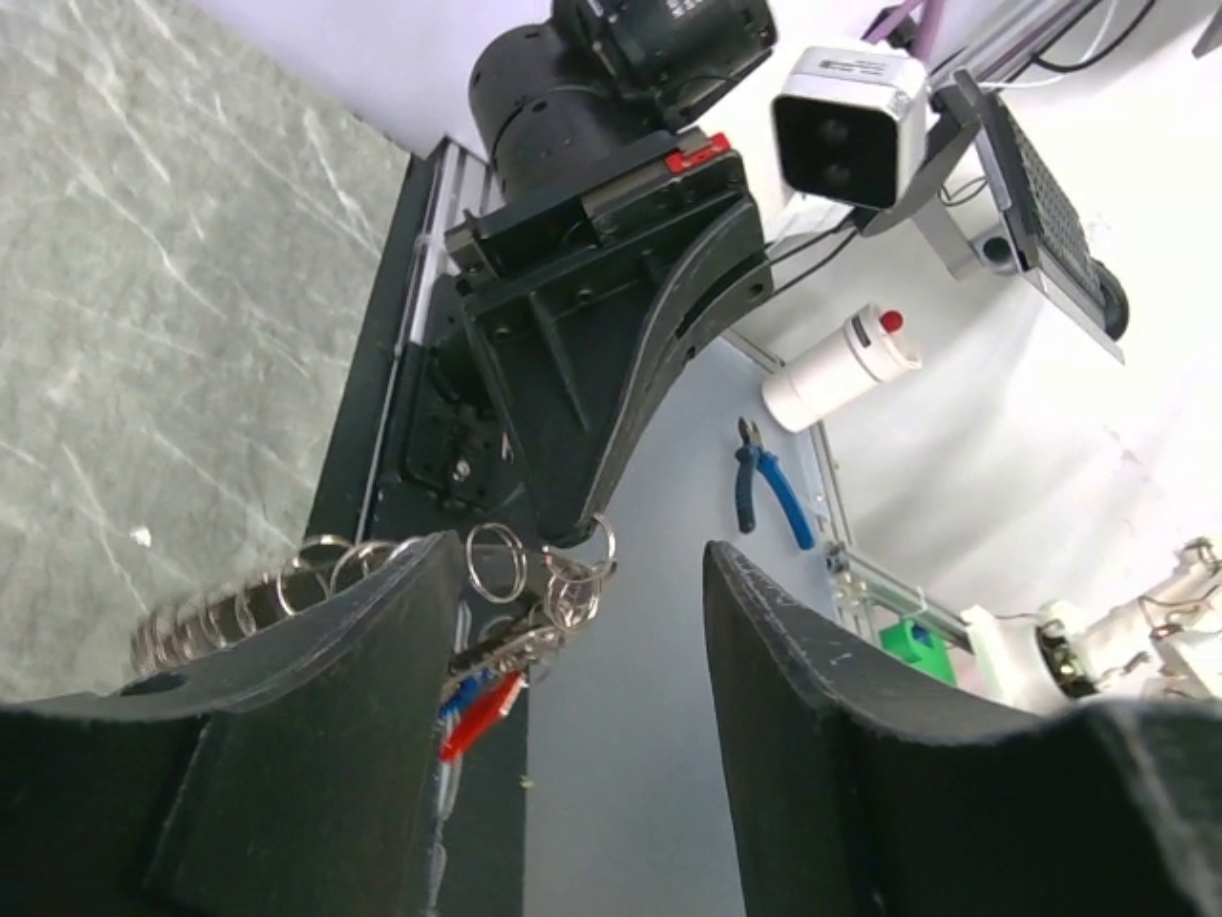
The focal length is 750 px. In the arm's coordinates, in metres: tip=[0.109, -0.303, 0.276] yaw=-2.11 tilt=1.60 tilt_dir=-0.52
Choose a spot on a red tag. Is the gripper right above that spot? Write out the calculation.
Red tag: at (680, 161)
Going straight down, the gripper lands at: (178, 833)
Error right in the picture ~ 0.011 m
Error up in the picture ~ 0.135 m
Picture right, in the arm's axes = (cos(yaw), sin(yaw)) = (cos(-2.11), sin(-2.11)) = (-0.513, -0.858)
Picture up, in the arm's axes = (-sin(yaw), cos(yaw)) = (0.858, -0.513)
Move = error right * picture right + error up * picture up = 0.011 * (-0.513, -0.858) + 0.135 * (0.858, -0.513) = (0.110, -0.079) m
New position = tip + move = (0.109, -0.303) + (0.110, -0.079) = (0.219, -0.382) m
Length of the move = sqrt(0.110**2 + (-0.079)**2) = 0.135 m
Lined up (within 0.02 m)? 0.135 >= 0.02, so no
